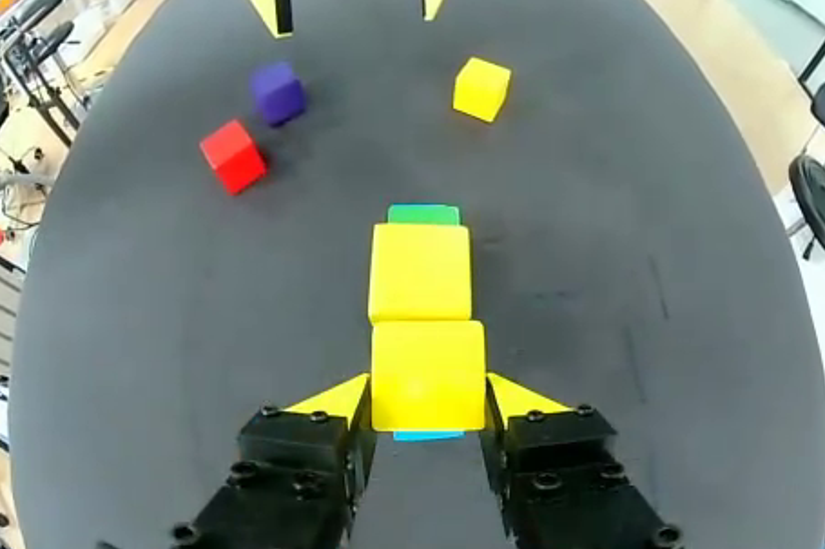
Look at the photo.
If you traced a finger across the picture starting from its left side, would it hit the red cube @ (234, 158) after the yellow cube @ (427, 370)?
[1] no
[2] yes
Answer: [1]
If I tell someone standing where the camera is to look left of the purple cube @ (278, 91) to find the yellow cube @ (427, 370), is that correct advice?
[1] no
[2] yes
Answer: [1]
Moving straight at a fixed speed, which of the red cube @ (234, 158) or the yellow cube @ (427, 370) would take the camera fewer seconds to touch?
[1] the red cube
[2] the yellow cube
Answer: [2]
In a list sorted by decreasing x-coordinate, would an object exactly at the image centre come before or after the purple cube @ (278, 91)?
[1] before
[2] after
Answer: [1]
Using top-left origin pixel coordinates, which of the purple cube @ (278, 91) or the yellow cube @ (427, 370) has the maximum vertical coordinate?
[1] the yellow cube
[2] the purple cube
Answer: [1]
